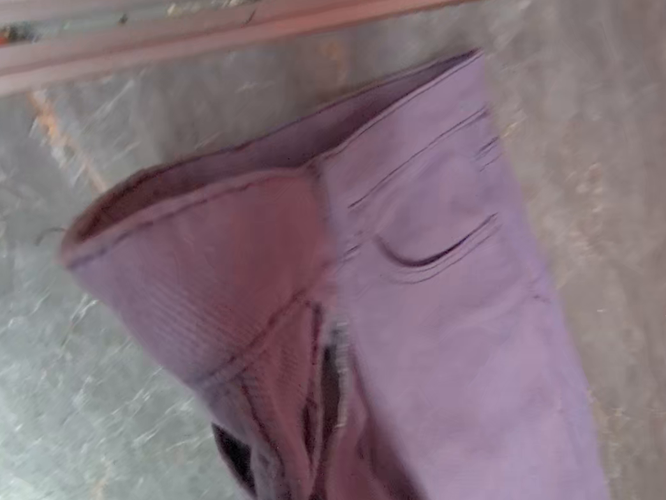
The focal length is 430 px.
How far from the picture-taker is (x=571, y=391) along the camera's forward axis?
0.352m

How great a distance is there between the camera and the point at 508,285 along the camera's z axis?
0.313 meters

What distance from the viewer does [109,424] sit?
0.191 meters

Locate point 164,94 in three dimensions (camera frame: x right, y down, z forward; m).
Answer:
(-0.081, -0.069, 0.202)

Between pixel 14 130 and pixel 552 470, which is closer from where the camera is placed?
pixel 14 130

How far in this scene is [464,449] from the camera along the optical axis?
294 mm

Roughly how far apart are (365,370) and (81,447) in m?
0.152

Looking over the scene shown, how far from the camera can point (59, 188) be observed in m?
0.180

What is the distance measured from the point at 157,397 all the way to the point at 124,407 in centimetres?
1.6

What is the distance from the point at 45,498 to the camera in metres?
0.178

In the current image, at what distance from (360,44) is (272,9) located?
0.067 m

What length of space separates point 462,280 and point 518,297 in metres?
0.057

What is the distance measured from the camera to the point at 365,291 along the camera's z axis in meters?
0.250

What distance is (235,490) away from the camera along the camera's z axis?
221 millimetres

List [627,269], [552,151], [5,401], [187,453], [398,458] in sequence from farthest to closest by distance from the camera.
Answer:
1. [627,269]
2. [552,151]
3. [398,458]
4. [187,453]
5. [5,401]

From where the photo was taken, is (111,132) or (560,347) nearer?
(111,132)

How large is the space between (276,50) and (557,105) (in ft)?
0.717

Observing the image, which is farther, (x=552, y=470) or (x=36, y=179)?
(x=552, y=470)

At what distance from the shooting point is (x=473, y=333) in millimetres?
296

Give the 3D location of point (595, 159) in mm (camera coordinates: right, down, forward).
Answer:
(201, -64, 359)

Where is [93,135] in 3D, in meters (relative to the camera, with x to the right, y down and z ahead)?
(-0.108, -0.048, 0.187)

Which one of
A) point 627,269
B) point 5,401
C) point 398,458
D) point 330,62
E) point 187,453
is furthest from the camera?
point 627,269

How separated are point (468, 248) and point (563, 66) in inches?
5.98
